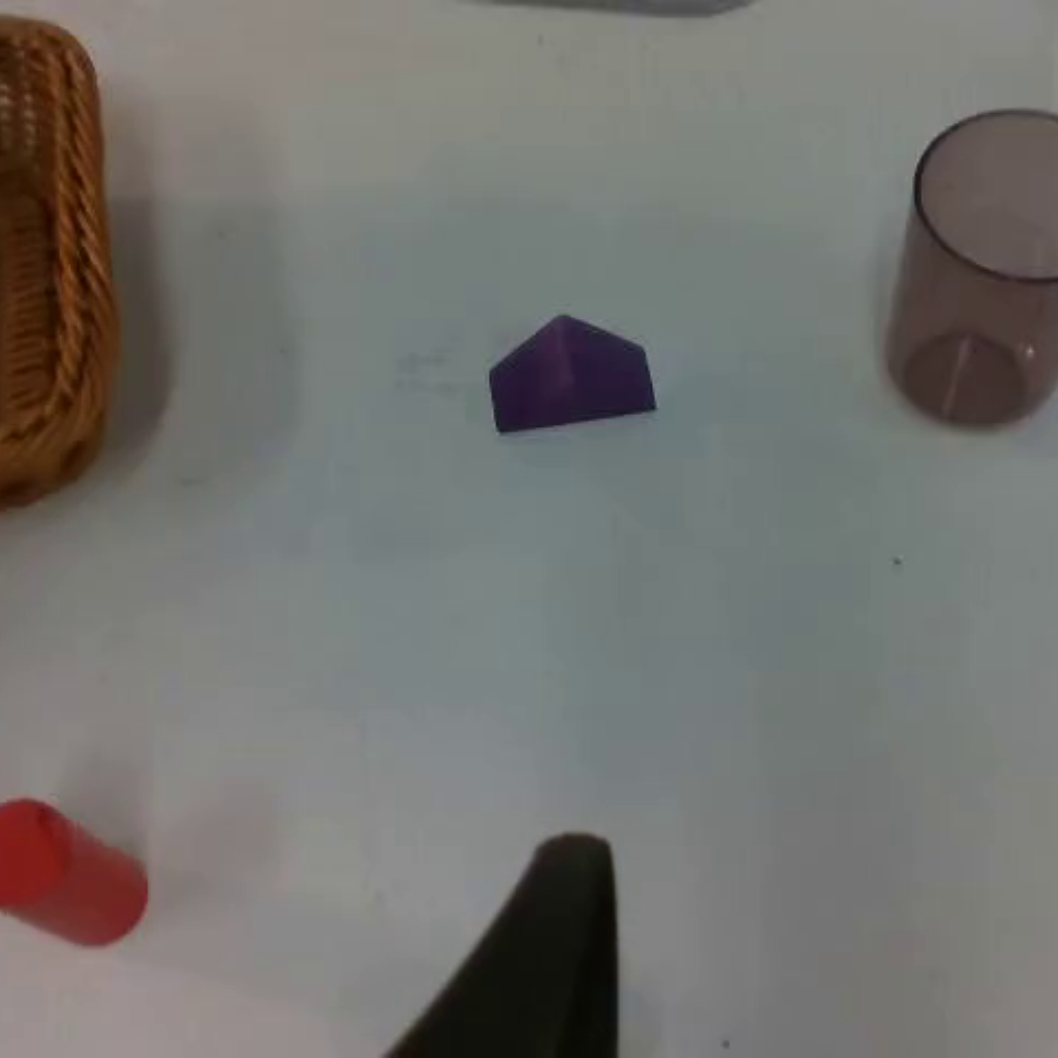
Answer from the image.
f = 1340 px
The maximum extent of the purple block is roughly 5.9 cm.
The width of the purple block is 3.8 cm.
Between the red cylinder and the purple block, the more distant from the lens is the purple block.
